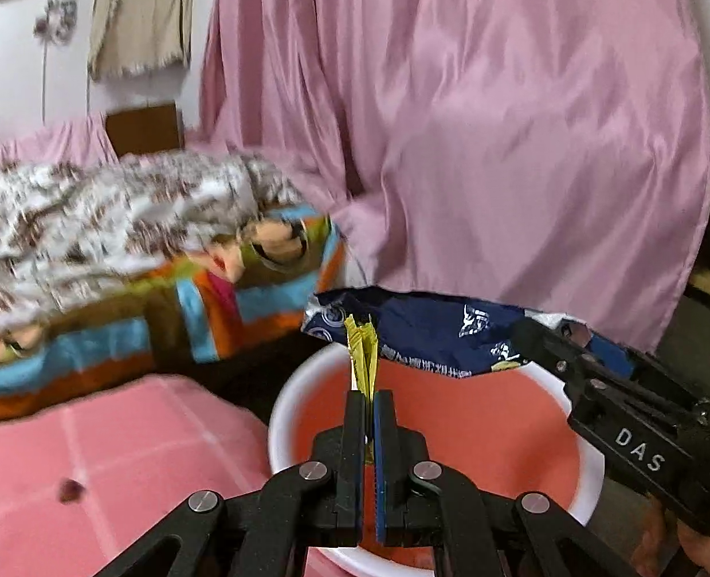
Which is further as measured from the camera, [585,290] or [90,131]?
[90,131]

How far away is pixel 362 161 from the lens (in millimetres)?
1053

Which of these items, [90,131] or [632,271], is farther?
[90,131]

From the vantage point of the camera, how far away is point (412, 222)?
635 millimetres

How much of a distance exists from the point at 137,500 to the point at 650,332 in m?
0.59

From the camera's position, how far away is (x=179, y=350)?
569mm

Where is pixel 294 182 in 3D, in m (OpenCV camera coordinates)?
(-0.191, -0.335, 1.065)

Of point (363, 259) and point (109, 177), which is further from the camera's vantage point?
point (109, 177)

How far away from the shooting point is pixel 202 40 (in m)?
1.71

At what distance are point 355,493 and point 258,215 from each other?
3.113ft

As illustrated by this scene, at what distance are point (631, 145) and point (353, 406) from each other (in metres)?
0.48

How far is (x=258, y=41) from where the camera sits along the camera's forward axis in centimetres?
122.1

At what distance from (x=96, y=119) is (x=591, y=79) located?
2.58 metres

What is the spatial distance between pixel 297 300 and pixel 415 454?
2.085 feet

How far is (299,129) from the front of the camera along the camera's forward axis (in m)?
1.16

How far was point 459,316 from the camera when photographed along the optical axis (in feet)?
0.57

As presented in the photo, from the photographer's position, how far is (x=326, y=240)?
746 millimetres

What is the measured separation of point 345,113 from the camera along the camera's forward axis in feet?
3.59

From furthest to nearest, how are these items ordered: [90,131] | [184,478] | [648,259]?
[90,131], [648,259], [184,478]

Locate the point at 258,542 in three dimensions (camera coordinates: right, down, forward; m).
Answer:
(-0.018, 0.047, 0.051)

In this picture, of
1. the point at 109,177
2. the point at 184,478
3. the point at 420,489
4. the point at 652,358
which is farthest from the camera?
the point at 109,177

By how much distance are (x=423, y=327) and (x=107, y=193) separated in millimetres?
1122

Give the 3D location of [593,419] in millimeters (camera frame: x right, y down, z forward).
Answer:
(81, 44, 94)
